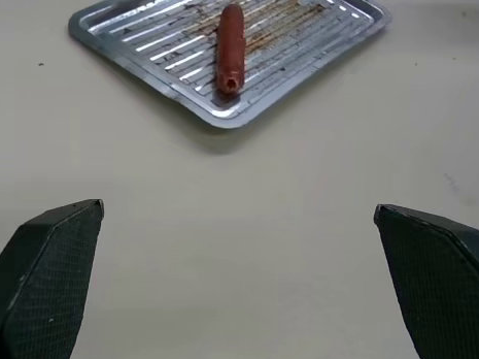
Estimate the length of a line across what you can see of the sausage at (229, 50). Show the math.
Actual span ≈ 1.7 cm
Opposite edges: (217, 50), (244, 50)
Span in pixels = 244 − 217 = 27 px
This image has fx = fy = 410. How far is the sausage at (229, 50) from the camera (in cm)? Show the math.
Depth = focal length × actual span ÷ span in pixels = 410 × 1.7 ÷ 27 = 25.8 cm
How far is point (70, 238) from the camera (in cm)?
8.1
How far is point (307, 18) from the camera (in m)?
0.31
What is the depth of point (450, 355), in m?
0.07
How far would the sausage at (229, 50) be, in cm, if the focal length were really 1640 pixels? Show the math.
Depth = focal length × actual span ÷ span in pixels = 1640 × 1.7 ÷ 27 = 103.3 cm
